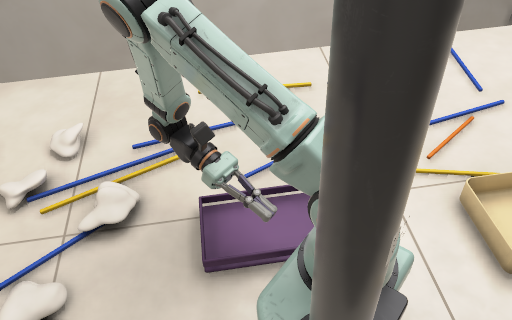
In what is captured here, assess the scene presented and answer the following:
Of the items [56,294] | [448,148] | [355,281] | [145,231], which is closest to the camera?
[355,281]

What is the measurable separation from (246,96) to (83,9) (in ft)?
7.148

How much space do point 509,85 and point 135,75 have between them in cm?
92.9

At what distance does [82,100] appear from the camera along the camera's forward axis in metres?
1.084

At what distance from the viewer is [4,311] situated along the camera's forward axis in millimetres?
634

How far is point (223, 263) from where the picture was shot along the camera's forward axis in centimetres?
69.8

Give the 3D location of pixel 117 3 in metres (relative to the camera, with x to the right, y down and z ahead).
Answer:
(-0.126, -0.142, 0.398)

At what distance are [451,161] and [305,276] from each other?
0.521 m

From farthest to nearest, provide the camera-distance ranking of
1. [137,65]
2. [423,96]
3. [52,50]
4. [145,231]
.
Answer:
[52,50]
[145,231]
[137,65]
[423,96]

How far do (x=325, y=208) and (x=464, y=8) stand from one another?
8.939ft

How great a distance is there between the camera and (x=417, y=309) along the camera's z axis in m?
0.651

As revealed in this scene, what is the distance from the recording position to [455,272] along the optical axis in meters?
0.692

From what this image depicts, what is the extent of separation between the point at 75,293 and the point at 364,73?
0.661 m

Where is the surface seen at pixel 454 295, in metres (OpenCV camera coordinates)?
(0.301, 0.205, 0.664)

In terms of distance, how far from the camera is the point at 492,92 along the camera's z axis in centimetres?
102.8

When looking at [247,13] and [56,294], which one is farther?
[247,13]

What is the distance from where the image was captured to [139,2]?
1.315 ft

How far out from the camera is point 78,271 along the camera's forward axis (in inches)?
28.61

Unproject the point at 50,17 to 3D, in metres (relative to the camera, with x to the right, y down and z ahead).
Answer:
(-1.057, -0.733, 2.256)

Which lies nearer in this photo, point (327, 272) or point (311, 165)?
point (327, 272)

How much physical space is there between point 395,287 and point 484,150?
1.762ft

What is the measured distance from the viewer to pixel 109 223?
2.487 ft

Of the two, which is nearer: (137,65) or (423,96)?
(423,96)
